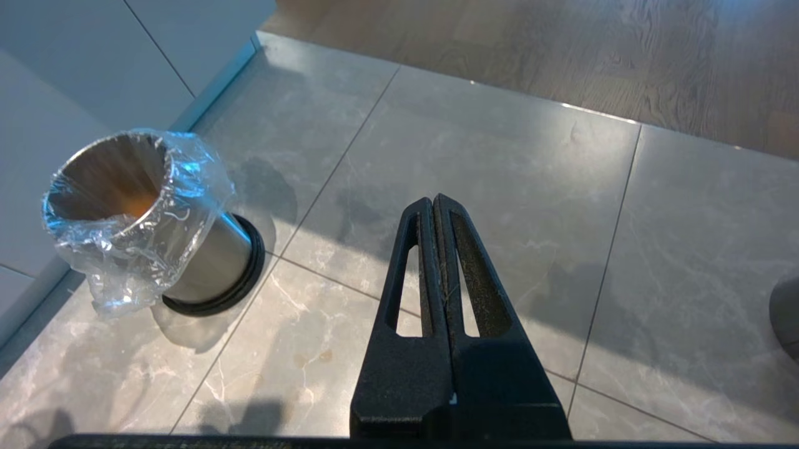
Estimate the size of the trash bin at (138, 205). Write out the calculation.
True span ~ 33.3 cm
Edges: (104, 138), (196, 315)
Span in pixels = sqrt((196 - 104)**2 + (315 - 138)**2) = 199 px
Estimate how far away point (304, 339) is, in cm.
70.7
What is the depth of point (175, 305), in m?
0.735
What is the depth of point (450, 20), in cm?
105.8
